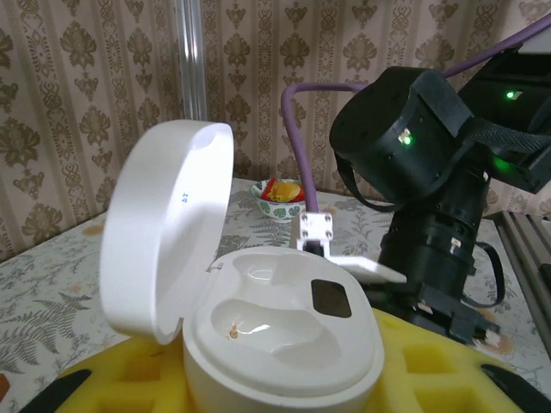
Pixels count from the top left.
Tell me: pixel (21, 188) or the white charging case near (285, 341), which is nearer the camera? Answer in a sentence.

Out of pixel (21, 188) and the white charging case near (285, 341), closest to the camera is the white charging case near (285, 341).

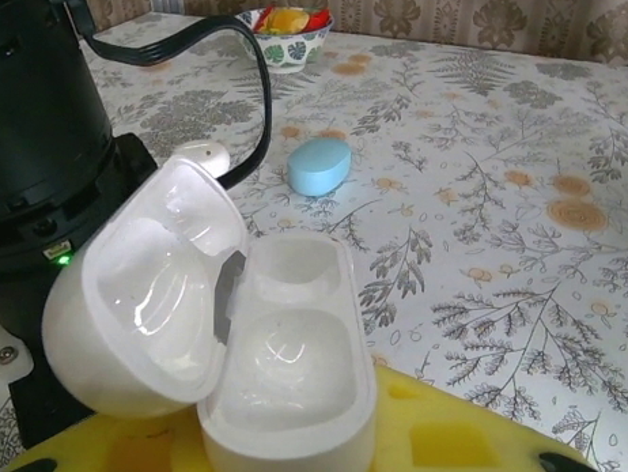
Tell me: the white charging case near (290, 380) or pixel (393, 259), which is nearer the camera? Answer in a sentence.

Out of the white charging case near (290, 380) and pixel (393, 259), closest to the camera is the white charging case near (290, 380).

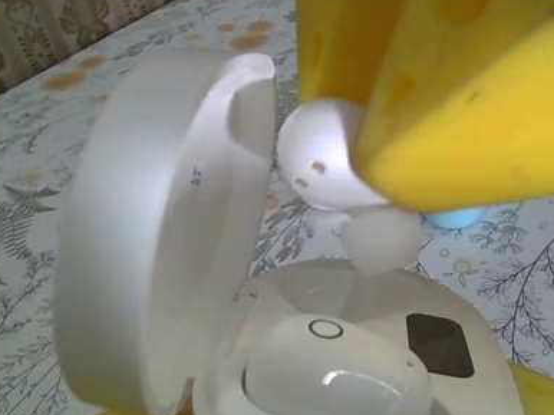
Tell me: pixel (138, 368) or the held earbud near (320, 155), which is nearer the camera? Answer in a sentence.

Out of pixel (138, 368) and the held earbud near (320, 155), closest to the camera is pixel (138, 368).

